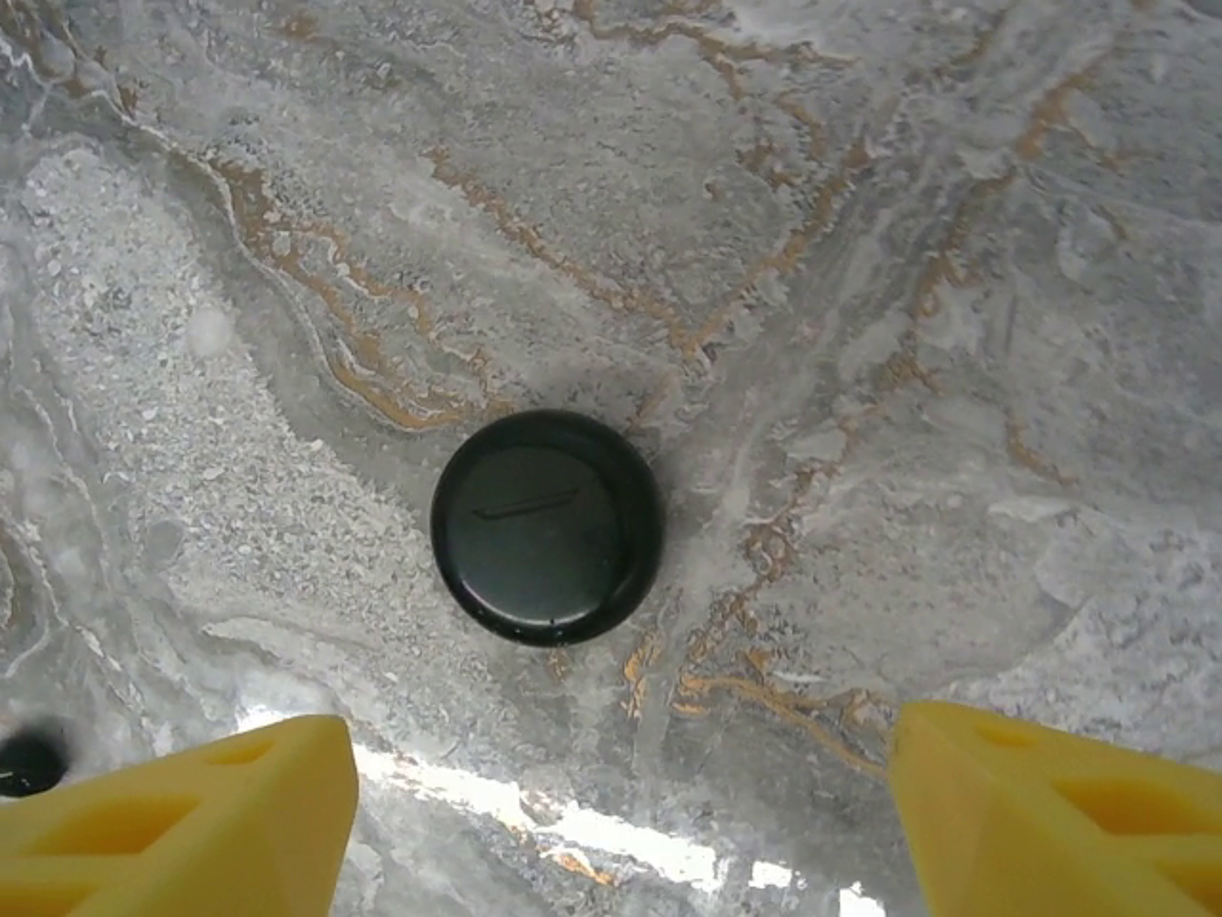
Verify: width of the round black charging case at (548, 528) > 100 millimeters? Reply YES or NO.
NO
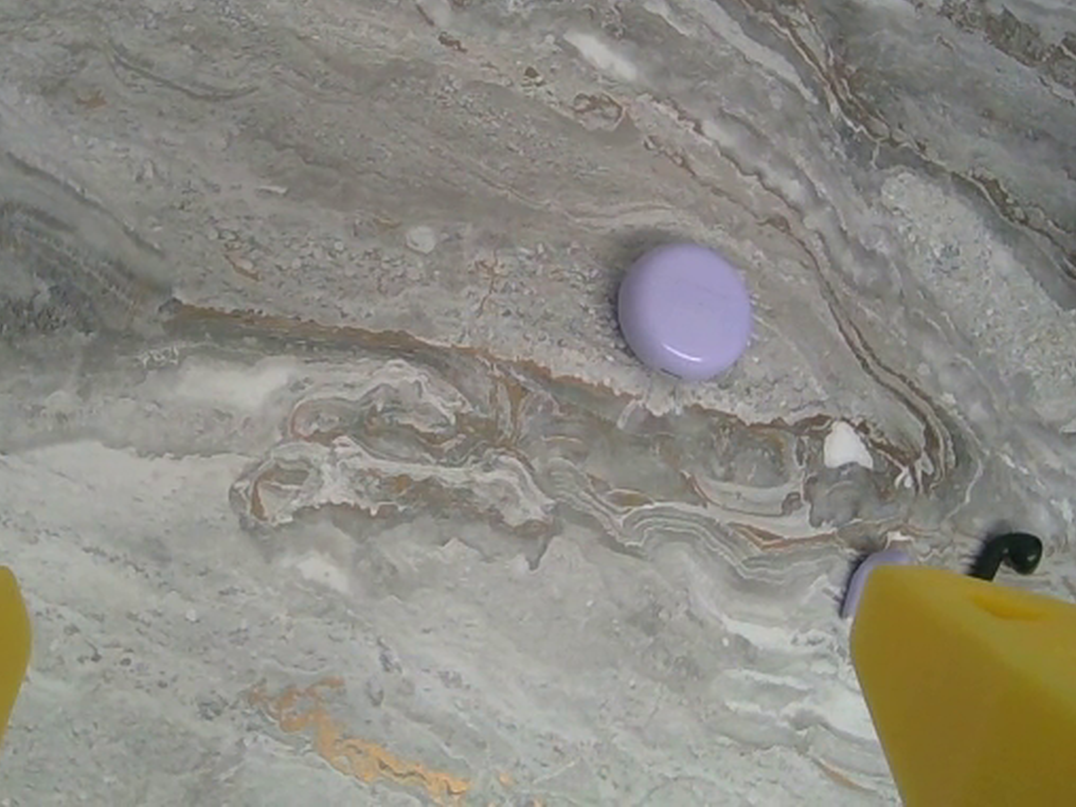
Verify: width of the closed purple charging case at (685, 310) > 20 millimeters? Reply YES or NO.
YES
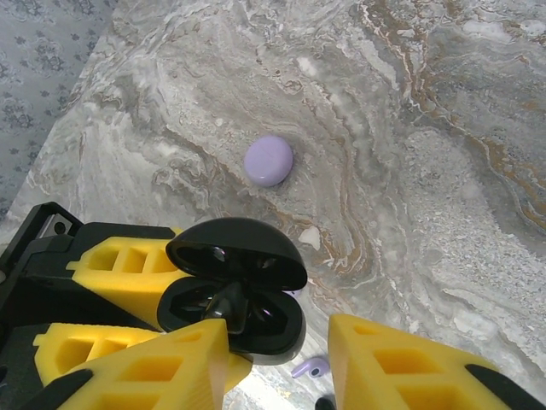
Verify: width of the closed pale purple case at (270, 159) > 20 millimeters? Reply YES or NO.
YES
